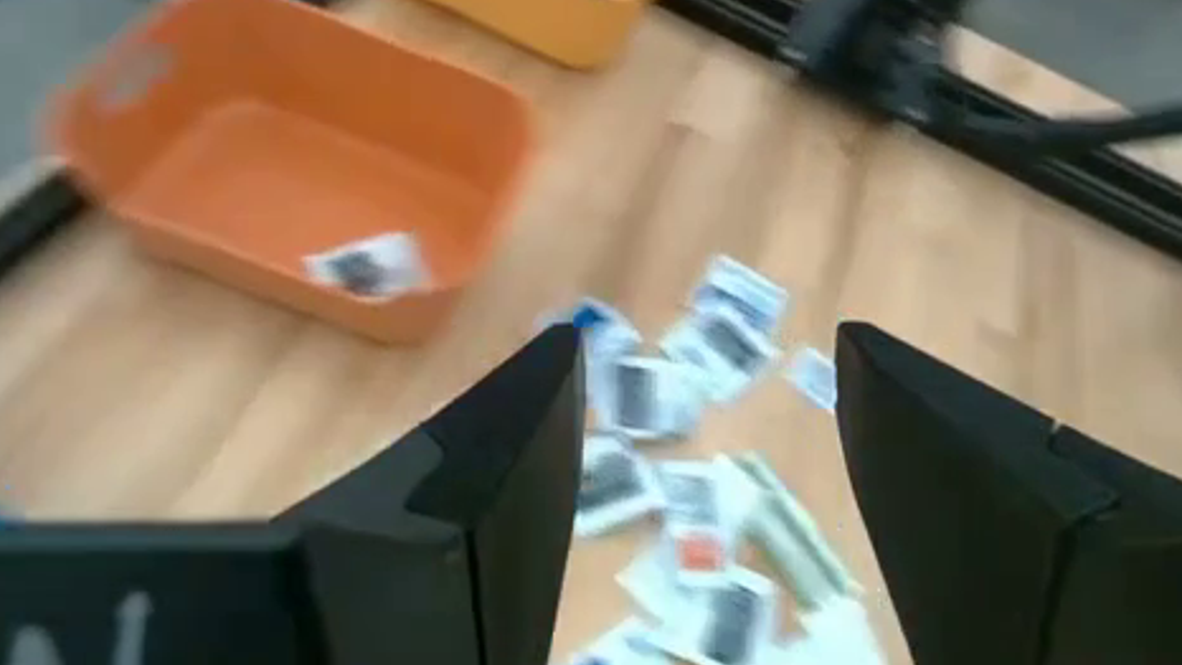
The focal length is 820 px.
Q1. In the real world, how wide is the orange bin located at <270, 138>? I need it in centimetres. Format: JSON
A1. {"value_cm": 15.1}

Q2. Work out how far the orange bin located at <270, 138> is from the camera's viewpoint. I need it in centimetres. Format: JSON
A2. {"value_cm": 47.4}

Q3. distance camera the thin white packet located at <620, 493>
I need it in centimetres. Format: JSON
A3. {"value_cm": 40.9}

